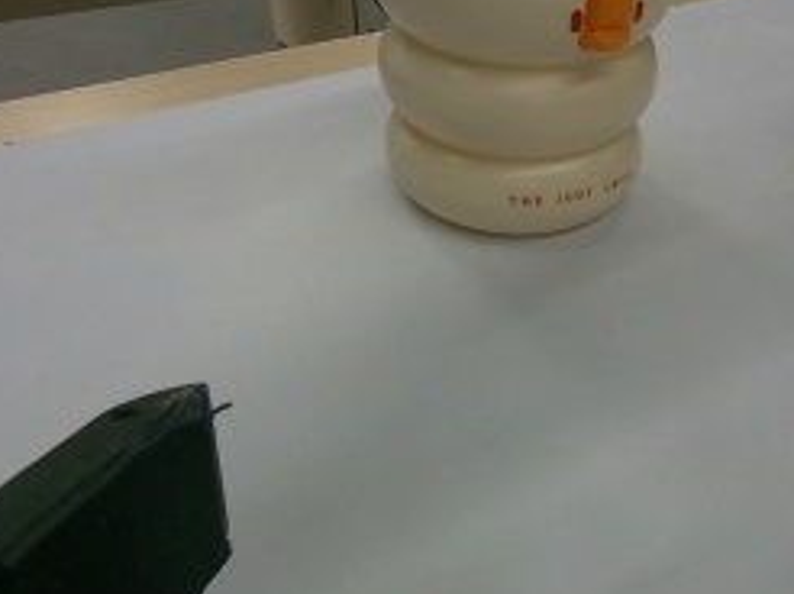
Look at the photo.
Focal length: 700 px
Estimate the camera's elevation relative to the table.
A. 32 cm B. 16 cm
B
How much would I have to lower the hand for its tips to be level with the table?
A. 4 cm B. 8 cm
B
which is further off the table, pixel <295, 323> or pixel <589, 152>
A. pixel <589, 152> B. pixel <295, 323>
A
